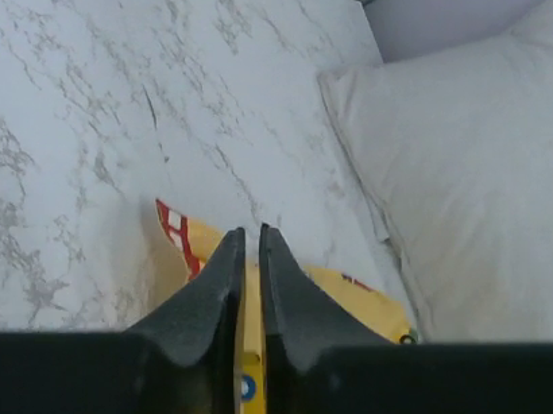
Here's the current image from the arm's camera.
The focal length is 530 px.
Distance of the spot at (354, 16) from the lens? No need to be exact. Roughly 35 inches from the viewpoint.
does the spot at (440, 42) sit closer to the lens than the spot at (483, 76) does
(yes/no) no
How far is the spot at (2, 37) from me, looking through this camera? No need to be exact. It's roughly 17 inches from the lens.
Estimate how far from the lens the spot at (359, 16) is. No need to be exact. Close to 36 inches.
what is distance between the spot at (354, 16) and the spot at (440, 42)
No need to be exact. The distance is about 6 inches.
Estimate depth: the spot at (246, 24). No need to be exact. Somewhere near 27 inches.
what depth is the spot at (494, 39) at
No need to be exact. About 28 inches from the camera.
